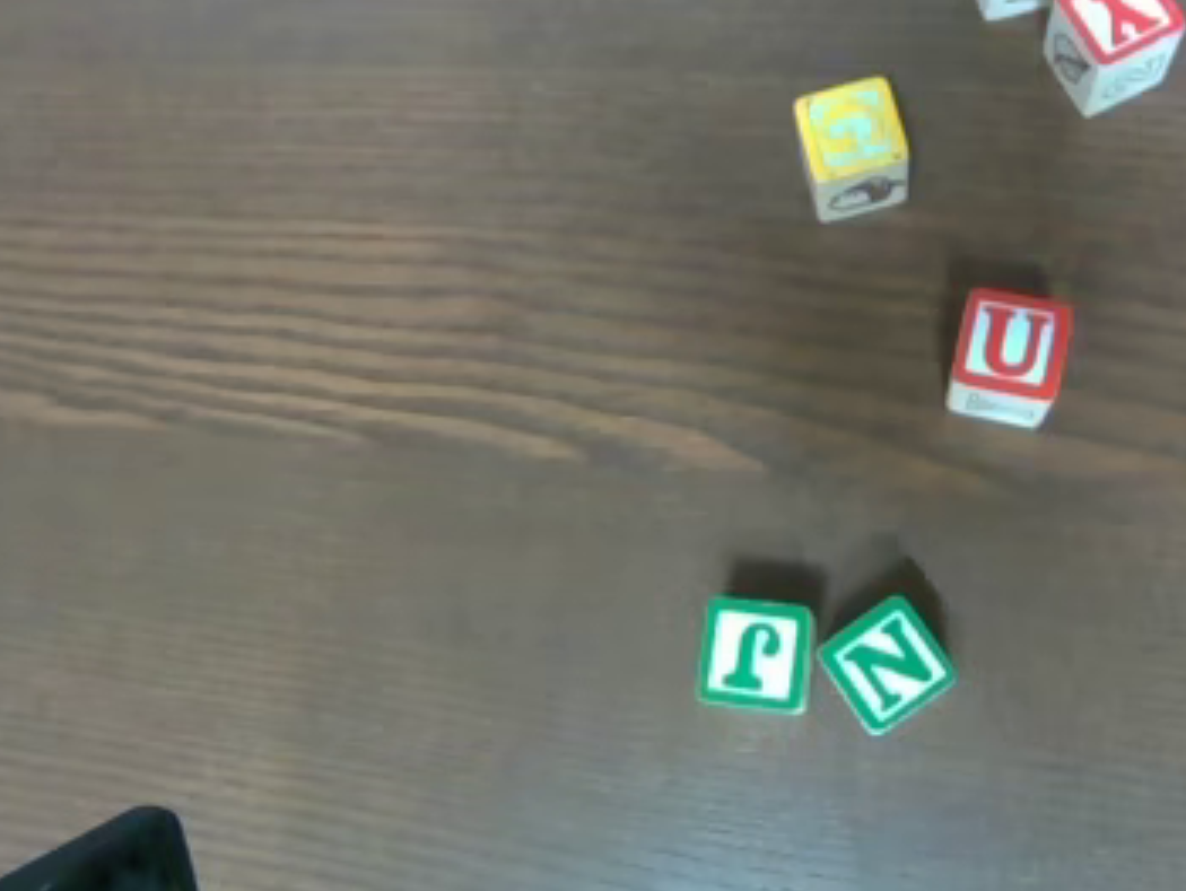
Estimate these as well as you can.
Scanning the photo from top to bottom, which of the yellow block at pixel (848, 113) or the green-edged block at pixel (886, 658) would you reach first? Answer: The yellow block
If I push the green-edged block at pixel (886, 658) from its right side, will it move toward the centre or away from the centre of the photo? Answer: Toward the centre
